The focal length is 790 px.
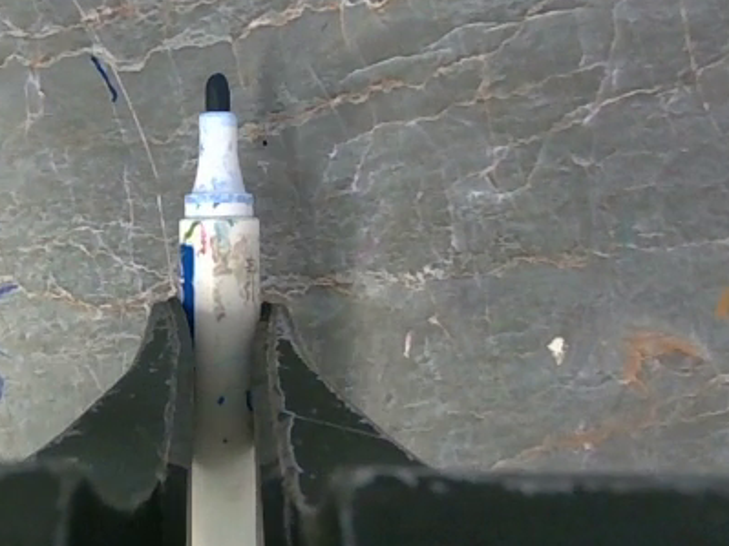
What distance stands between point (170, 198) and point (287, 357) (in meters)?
0.068

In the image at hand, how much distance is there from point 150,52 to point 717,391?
145mm

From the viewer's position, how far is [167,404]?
0.303 ft

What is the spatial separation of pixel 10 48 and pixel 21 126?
0.056 feet

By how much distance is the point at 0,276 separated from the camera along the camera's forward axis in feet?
0.535

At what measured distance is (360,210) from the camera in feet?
0.570

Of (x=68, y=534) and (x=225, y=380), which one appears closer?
(x=68, y=534)

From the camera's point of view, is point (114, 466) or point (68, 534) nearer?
point (68, 534)

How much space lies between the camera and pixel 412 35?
17.2 cm

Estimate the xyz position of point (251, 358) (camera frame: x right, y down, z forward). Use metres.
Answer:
(-0.020, 0.015, 0.135)

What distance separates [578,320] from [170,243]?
0.299ft

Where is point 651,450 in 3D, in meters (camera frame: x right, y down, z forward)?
(0.062, 0.039, 0.189)

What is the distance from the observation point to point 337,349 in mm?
176

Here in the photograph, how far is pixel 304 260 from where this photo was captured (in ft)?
0.567

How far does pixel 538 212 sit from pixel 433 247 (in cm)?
2.4

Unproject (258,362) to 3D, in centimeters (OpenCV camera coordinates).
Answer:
(-1.8, 1.5, 12.9)

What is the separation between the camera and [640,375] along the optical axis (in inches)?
7.35

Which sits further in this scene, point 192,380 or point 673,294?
point 673,294

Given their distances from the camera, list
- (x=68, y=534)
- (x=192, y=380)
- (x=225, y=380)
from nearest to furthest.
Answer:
(x=68, y=534)
(x=192, y=380)
(x=225, y=380)

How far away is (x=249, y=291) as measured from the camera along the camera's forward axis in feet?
0.444

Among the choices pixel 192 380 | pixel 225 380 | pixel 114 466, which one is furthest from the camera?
pixel 225 380

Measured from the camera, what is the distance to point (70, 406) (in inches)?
6.62

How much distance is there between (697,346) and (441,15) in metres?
0.092
